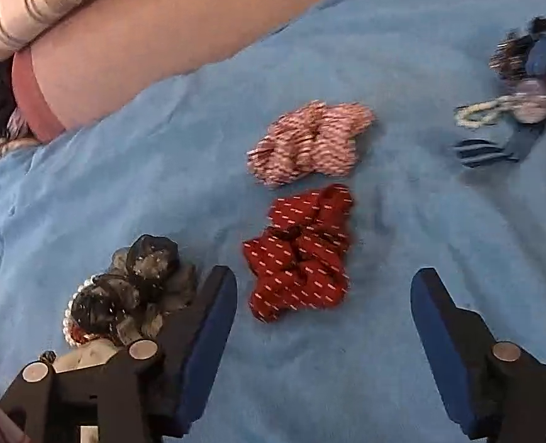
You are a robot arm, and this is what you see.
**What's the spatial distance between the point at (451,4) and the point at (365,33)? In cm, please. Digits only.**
11.6

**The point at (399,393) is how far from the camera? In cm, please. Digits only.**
18.4

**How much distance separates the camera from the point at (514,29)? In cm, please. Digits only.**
28.2

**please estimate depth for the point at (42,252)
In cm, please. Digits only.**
38.9

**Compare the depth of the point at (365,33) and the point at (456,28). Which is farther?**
point at (365,33)

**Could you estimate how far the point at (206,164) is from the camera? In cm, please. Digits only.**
36.6

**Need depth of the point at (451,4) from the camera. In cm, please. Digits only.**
37.0

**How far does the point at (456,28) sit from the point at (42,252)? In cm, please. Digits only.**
52.6

